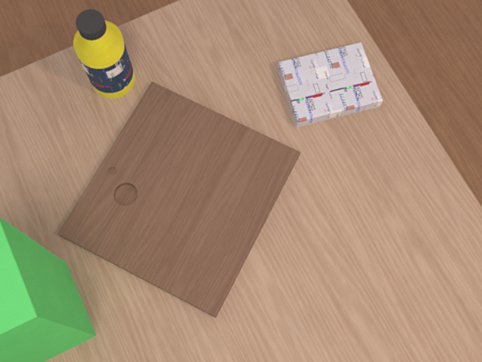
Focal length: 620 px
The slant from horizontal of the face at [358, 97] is 0°.
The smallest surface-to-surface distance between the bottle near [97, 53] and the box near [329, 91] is 18 cm.
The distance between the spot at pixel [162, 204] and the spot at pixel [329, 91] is 24 cm.
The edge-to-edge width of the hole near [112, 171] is 1 cm.
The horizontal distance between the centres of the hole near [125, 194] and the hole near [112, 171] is 3 cm.
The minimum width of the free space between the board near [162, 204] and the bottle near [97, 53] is 2 cm.
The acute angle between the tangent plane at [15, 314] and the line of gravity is 90°.
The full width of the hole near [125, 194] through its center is 3 cm.
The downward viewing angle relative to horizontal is 72°.
